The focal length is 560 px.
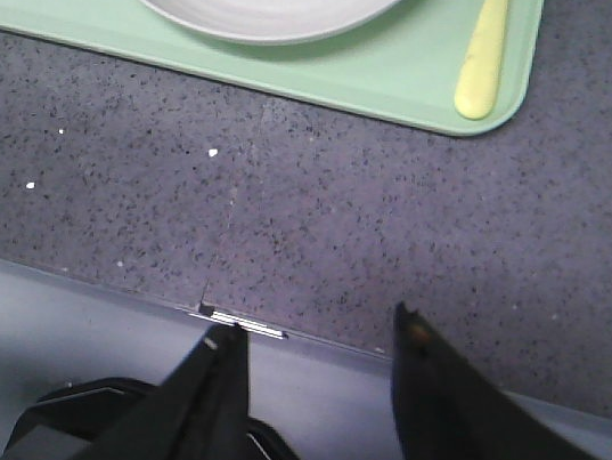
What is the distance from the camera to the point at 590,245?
295 millimetres

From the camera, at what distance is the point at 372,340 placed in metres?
0.29

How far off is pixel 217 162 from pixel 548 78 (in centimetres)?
19.5

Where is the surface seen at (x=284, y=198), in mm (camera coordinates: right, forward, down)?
(-12, 307, -18)

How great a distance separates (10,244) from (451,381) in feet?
0.94

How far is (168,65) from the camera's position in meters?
0.32

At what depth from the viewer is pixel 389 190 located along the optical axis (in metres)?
0.31

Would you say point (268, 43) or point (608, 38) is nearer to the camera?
point (268, 43)

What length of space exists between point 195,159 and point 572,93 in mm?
216

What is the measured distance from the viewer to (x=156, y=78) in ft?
1.07

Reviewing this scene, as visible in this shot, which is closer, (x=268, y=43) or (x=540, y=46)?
(x=268, y=43)

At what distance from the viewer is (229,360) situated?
9.9cm

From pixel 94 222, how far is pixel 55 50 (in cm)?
11.2

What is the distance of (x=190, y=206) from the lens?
30.8cm

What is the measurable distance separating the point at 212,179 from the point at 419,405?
0.769 feet

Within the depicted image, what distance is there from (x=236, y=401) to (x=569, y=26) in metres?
0.32

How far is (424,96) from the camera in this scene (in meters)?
0.32

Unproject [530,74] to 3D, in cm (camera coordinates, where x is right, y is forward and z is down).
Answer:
(12.9, 32.0, -8.9)

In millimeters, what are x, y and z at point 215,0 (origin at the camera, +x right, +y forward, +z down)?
(-54, 334, -138)

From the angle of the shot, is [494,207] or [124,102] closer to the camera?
[494,207]

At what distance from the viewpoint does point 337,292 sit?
0.29 meters
